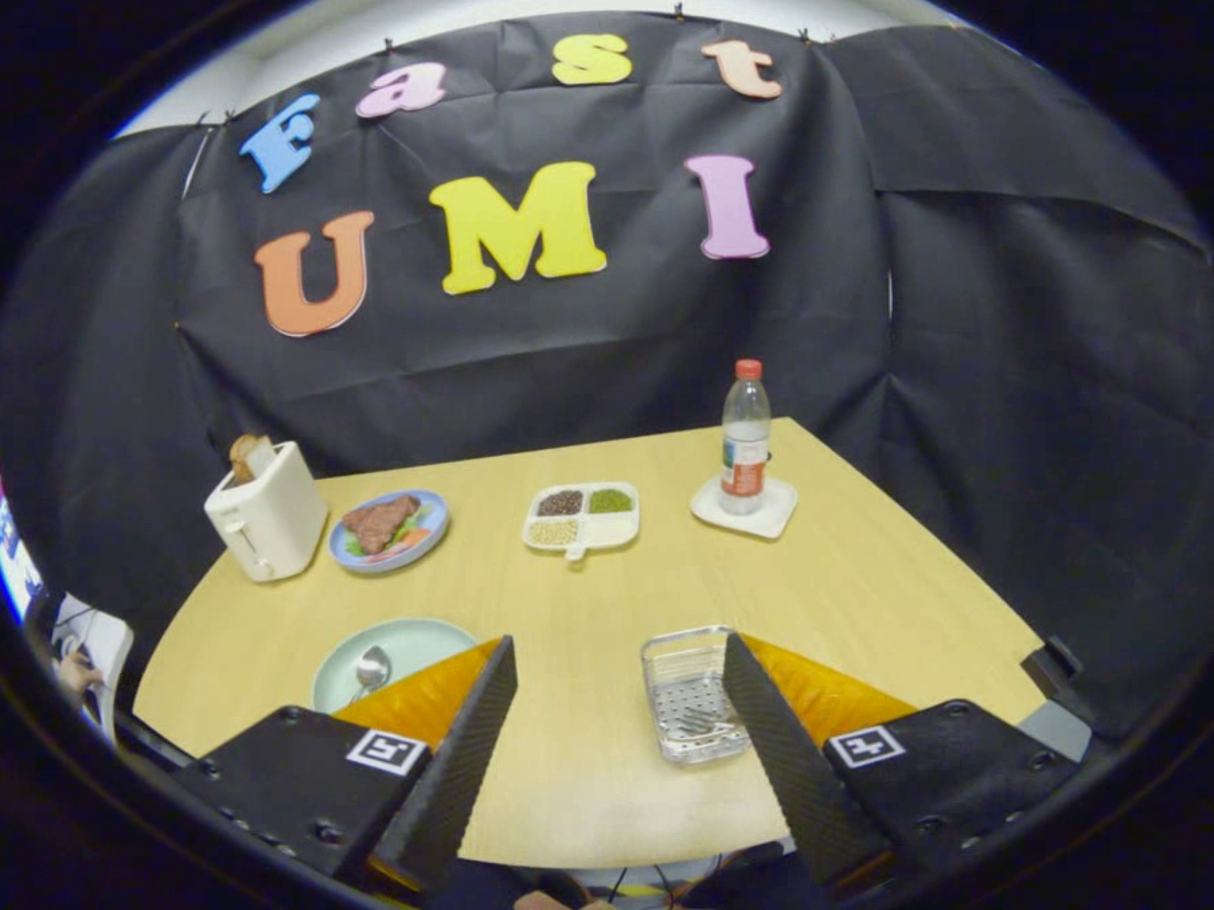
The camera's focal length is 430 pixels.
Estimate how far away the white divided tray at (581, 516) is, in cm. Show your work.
True span ≈ 15.9 cm
Edges: (524, 527), (639, 518)
Span in the image = √((639 - 524)² + (527 - 518)²) = 115 px
Depth = focal length × true span / span in the image = 430 × 15.9 / 115 = 59.5 cm
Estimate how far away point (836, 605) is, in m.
0.397
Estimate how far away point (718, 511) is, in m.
0.579
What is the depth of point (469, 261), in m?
0.788
